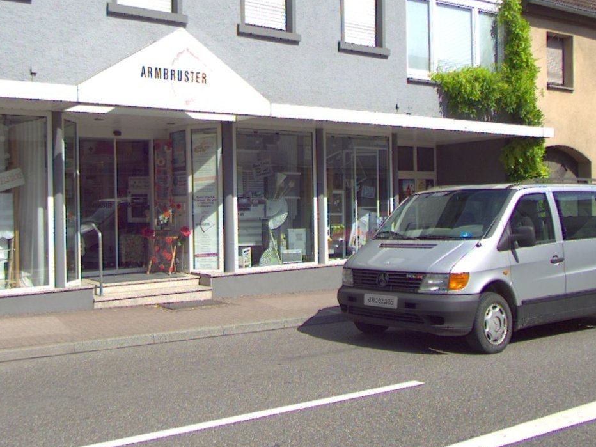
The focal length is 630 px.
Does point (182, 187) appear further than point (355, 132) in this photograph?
No

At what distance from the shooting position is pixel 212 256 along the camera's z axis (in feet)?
34.7

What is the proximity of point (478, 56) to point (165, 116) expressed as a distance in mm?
7969

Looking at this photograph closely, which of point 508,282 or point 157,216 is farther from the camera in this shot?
point 157,216

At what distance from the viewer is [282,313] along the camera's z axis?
8.82m

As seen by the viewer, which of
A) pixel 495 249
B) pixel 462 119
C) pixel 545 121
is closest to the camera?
pixel 495 249

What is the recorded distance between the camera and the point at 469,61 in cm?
1465

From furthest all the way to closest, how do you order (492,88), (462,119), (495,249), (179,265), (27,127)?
(492,88), (462,119), (179,265), (27,127), (495,249)

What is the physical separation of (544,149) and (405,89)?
210 inches

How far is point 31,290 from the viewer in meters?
8.20

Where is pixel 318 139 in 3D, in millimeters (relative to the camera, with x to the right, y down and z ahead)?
(327, -1505, 11822)

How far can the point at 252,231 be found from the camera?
38.9ft

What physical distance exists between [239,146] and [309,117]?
1370 millimetres

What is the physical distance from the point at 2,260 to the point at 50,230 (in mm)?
1052

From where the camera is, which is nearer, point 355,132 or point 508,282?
point 508,282

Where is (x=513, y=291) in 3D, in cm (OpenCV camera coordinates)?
(232, 72, 754)

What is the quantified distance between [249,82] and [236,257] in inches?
123

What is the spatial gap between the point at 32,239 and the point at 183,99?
292 cm

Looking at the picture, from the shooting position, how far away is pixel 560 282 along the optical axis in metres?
8.15

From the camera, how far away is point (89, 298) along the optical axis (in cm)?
876

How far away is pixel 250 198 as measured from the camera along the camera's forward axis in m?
11.6

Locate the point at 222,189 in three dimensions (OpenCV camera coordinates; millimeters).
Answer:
(-1277, -542, 10453)

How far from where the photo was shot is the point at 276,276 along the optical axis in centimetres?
1112
